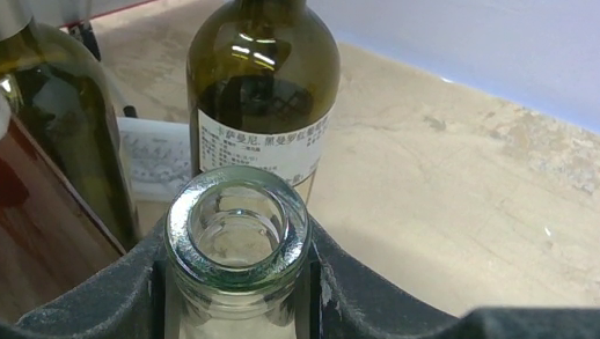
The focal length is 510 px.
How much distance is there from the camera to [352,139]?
47.1cm

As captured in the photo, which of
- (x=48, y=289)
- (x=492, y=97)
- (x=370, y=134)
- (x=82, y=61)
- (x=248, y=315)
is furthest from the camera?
(x=492, y=97)

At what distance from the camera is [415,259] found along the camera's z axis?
400 mm

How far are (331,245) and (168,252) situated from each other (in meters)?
0.037

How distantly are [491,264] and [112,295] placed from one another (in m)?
0.374

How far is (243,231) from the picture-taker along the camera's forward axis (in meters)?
0.129

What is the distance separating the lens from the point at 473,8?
0.483m

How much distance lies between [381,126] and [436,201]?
91 millimetres

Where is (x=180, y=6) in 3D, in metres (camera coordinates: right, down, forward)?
(-0.138, -0.187, 0.565)

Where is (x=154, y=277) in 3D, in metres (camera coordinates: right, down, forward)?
(-0.028, 0.021, 0.094)

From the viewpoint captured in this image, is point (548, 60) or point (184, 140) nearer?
point (184, 140)

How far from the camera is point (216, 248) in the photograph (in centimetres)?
12.7

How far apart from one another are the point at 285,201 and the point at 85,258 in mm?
83

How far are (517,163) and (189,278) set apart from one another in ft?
1.404

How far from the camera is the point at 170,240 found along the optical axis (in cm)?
11.2

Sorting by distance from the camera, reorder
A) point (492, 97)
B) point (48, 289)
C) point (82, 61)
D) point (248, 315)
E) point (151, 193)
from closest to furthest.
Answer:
point (248, 315) < point (48, 289) < point (82, 61) < point (151, 193) < point (492, 97)

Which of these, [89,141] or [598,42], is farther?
[598,42]

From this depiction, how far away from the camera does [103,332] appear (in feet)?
0.196

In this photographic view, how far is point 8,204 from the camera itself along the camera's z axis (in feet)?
0.409

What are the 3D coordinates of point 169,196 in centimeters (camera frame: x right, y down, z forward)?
(-10.7, 2.2, 40.4)

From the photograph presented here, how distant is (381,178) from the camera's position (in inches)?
17.56

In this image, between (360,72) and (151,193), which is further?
(360,72)

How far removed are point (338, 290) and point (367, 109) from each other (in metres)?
0.420
